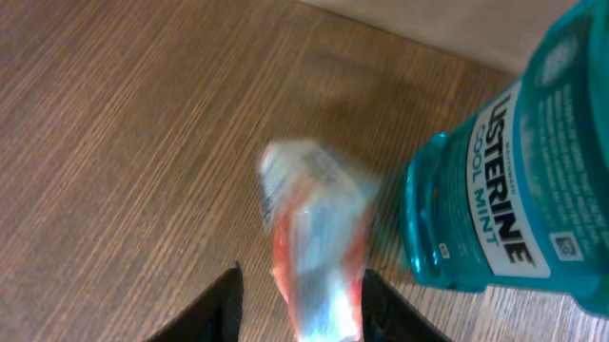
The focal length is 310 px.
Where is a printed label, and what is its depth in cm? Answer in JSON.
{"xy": [510, 247], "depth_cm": 8.7}
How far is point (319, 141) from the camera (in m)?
0.19
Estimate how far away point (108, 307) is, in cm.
16.2
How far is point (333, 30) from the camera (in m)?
0.21
